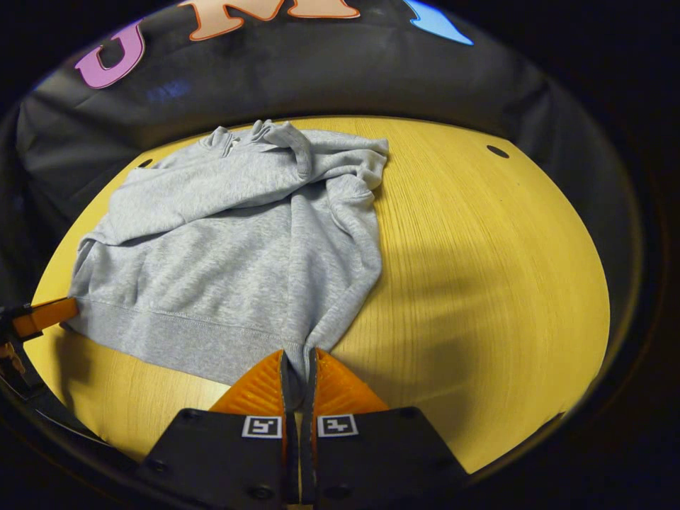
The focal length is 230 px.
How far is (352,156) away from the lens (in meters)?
0.239

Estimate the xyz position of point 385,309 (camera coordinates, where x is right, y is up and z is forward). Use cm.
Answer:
(3.7, -4.7, 17.2)

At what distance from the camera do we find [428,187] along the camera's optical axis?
0.269 m

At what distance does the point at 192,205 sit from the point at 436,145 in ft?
1.355

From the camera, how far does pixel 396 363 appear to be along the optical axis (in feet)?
0.475

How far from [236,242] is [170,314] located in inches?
3.87

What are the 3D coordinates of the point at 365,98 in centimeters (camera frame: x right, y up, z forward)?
(7.8, 39.9, 40.0)

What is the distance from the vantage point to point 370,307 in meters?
0.173

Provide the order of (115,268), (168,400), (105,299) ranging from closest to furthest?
(168,400) < (105,299) < (115,268)

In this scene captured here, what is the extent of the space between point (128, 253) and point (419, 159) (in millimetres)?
437

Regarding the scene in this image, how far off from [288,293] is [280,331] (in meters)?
0.032

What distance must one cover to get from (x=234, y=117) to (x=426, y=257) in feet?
1.807

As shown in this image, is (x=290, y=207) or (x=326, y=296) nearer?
(x=326, y=296)

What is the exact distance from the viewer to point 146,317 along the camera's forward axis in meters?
0.144

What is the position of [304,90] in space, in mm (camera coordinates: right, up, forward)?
(-54, 417, 375)

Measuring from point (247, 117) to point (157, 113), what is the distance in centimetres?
25.9

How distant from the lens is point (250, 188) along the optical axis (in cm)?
20.7

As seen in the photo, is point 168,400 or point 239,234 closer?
point 168,400

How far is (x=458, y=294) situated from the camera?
0.583ft

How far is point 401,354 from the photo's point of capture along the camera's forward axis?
149 mm

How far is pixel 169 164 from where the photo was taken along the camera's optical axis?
31.5cm

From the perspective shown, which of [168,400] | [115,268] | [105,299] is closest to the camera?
[168,400]
